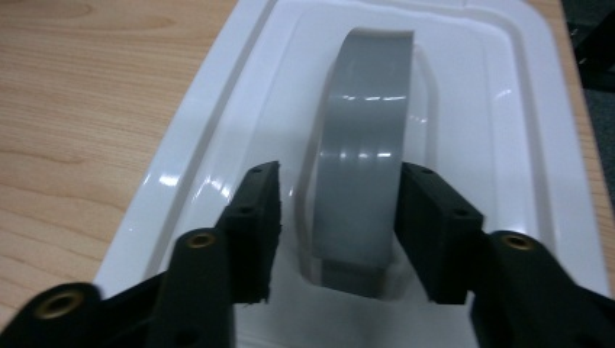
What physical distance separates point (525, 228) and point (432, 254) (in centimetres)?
8.0

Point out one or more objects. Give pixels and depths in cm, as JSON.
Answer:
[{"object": "white lid", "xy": [508, 167], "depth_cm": 14.0}]

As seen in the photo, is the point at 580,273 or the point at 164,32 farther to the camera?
the point at 164,32

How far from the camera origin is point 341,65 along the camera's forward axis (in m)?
0.112

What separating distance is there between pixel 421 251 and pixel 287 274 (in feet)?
0.179

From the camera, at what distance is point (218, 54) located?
0.167m

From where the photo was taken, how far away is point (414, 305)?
113 millimetres

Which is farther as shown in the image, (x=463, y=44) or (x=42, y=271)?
(x=463, y=44)

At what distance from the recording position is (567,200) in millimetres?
133

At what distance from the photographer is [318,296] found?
0.113 m

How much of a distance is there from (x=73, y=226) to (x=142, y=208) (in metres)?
0.029

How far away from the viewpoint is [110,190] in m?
0.131

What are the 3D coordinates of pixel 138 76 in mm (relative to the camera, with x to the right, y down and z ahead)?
(-86, -50, 160)

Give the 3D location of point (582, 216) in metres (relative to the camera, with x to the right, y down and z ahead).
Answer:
(0.115, 0.017, 0.130)

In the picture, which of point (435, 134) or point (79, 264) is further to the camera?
point (435, 134)

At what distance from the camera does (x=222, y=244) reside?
2.66 inches

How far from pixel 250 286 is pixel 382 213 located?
0.040 metres

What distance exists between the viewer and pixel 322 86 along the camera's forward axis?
159 millimetres
